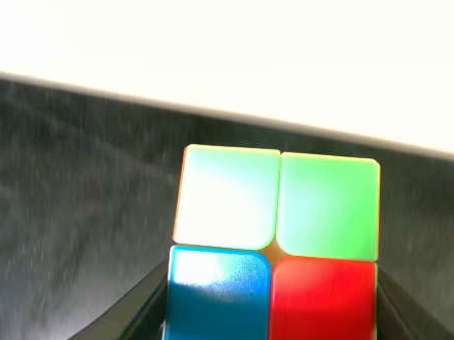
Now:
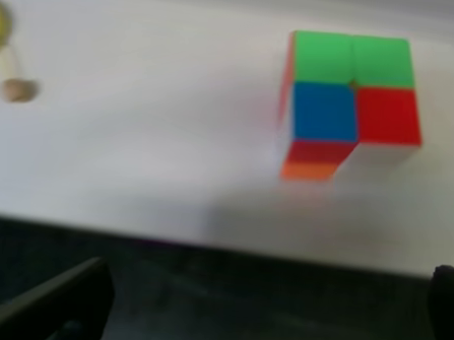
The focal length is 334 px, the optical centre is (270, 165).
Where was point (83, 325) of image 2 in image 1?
on the gripper
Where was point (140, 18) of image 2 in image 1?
out of view
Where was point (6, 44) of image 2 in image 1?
out of view
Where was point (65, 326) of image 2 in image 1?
on the gripper
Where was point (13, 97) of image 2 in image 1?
out of view
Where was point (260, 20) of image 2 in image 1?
out of view
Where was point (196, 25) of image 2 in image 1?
out of view
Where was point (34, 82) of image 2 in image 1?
out of view
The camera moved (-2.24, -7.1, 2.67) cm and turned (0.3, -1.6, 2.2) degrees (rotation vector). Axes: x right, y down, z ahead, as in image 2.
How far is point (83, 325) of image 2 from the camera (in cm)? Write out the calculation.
In image 1: it moves with the camera, so can't triangulate
Depth by eye ≈ 8.2 cm
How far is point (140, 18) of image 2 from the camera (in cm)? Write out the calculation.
In image 1: out of view, so can't triangulate
Depth by eye ≈ 19.4 cm
